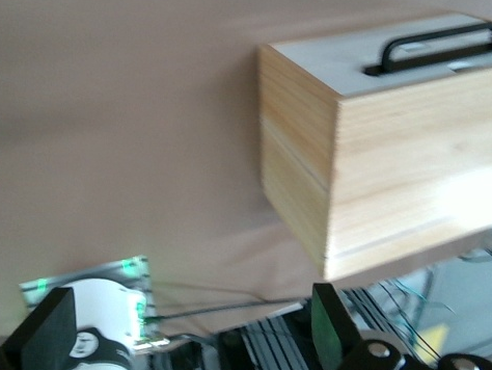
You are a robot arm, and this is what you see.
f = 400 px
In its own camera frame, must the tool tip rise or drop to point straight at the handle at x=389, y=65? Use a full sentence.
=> To aim directly at the handle, the end effector must shift, in its own camera frame, up.
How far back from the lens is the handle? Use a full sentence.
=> The distance between the lens and the handle is 17.2 in.
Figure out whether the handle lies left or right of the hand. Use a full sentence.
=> In the photo, the handle is found to the right of the gripper.
